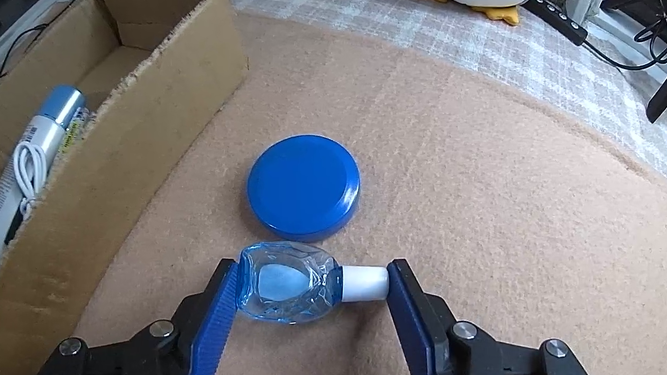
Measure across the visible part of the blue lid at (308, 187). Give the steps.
Physical span ≈ 4.9 cm
Edges: (246, 187), (359, 187)
Apparent span = 359 − 246 = 113 px
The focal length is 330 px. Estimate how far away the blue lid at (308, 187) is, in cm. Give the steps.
Distance from the camera = focal length × physical span ÷ apparent span = 330 × 4.9 ÷ 113 = 14.3 cm
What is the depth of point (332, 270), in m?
0.11
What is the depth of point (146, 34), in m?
0.21
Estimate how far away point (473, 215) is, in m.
0.14
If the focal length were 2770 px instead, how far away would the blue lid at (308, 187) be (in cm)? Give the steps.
Distance from the camera = focal length × physical span ÷ apparent span = 2770 × 4.9 ÷ 113 = 120.1 cm
